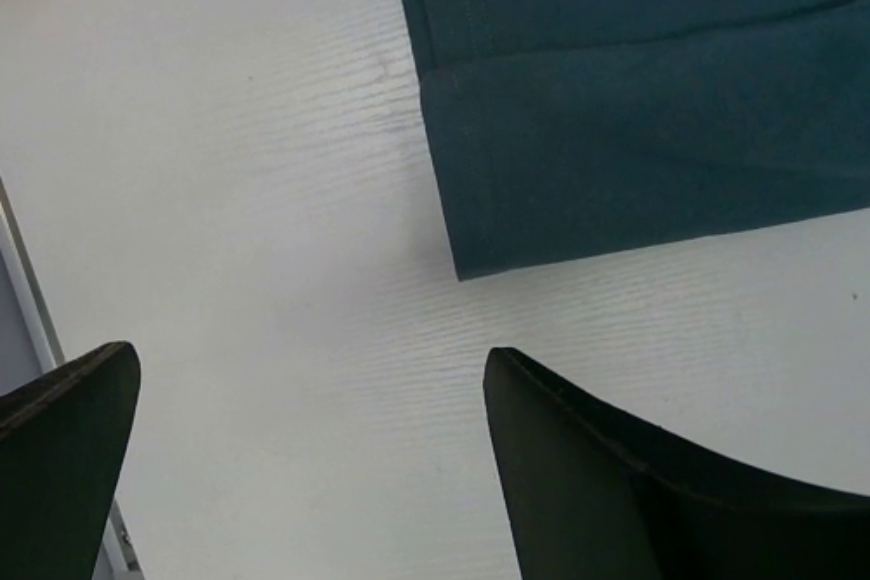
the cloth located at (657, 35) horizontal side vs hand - right
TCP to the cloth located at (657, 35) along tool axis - 14.7 cm
